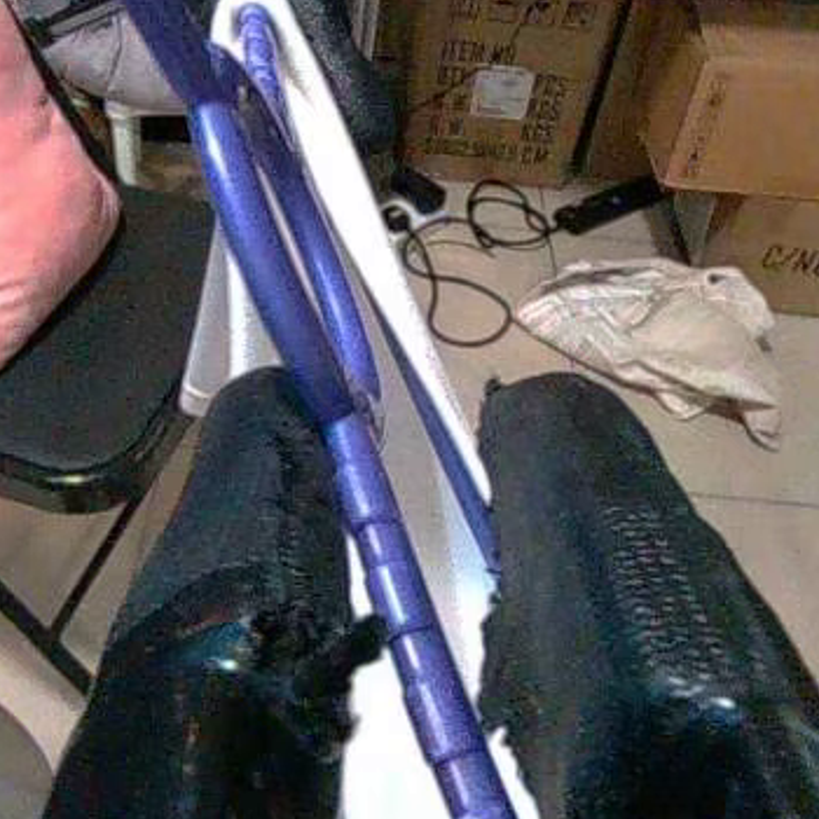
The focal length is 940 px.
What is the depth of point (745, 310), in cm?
128.1
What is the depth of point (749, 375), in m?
1.180
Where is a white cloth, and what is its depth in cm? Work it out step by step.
Position in the image: (675, 331)
Endpoints: (541, 286), (773, 366)
Apparent size = √((773 - 541)² + (366 - 286)²) = 245 px
Real size ≈ 33.2 cm
Distance = focal length × real size / apparent size = 940 × 33.2 / 245 = 127.4 cm
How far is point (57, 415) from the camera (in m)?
0.763
